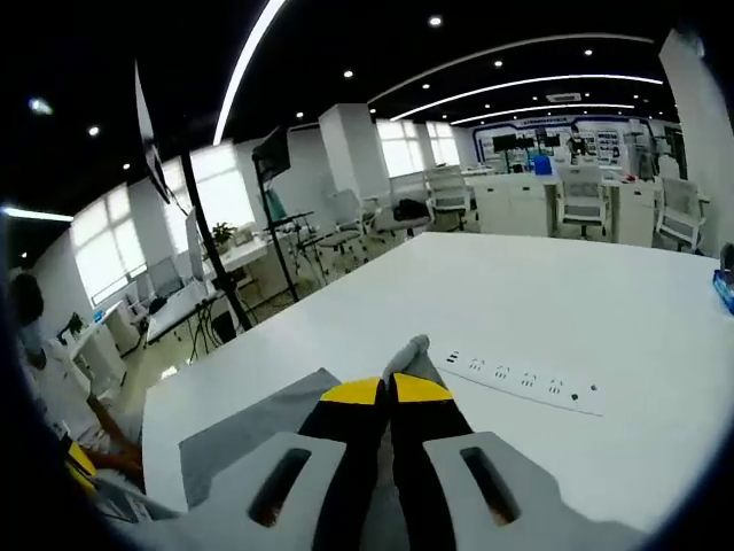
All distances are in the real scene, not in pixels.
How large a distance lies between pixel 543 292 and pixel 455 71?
4.695 metres

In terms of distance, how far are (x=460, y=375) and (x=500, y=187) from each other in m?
2.419

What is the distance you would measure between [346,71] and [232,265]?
3.082 metres

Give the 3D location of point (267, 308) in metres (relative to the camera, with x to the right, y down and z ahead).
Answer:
(-1.328, 0.495, 2.672)

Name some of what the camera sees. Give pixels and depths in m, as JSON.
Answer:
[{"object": "power strip", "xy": [522, 379], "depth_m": 0.264}]

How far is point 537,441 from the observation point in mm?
173

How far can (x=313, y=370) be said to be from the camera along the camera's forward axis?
39.6 cm

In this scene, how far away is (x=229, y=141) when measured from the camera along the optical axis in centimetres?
372.6

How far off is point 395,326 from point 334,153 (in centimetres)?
449.1

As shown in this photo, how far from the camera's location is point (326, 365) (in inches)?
15.81

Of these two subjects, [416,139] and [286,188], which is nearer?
[286,188]

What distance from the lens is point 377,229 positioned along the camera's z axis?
353.6cm

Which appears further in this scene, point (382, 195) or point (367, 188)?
point (367, 188)

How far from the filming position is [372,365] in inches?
14.94

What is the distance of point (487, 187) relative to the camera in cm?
230.9

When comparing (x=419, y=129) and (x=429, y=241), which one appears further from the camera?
(x=419, y=129)

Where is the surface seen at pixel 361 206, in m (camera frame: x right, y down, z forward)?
(-0.259, -0.957, 3.721)

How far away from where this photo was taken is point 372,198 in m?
3.803
